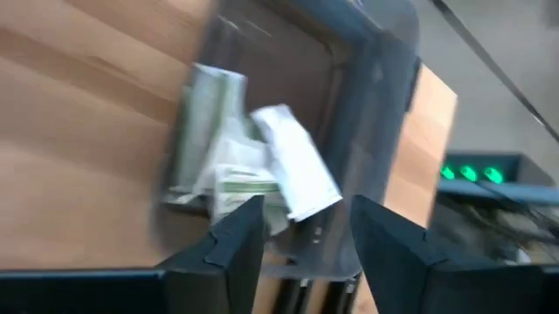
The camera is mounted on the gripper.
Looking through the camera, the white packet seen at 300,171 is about 20.4 cm away.
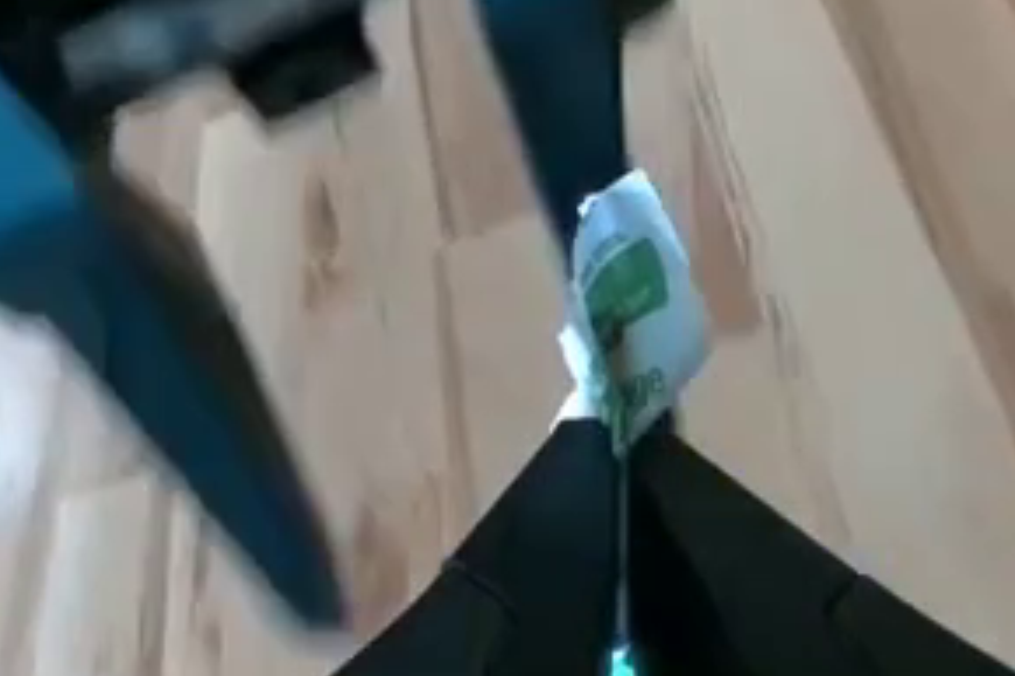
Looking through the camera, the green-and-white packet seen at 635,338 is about 10.0 cm away.
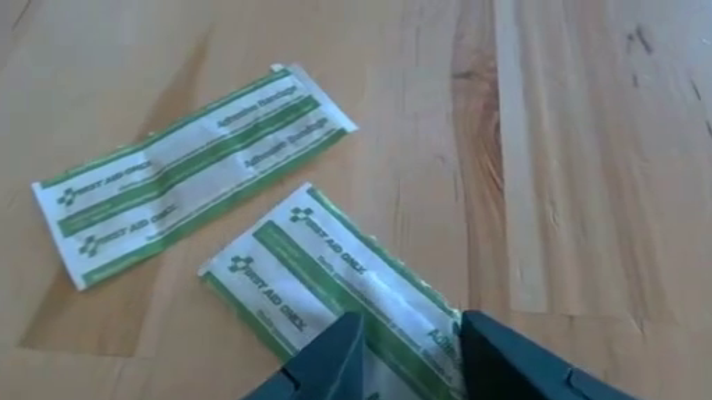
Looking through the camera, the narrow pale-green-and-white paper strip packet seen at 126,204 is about 9.5 cm away.
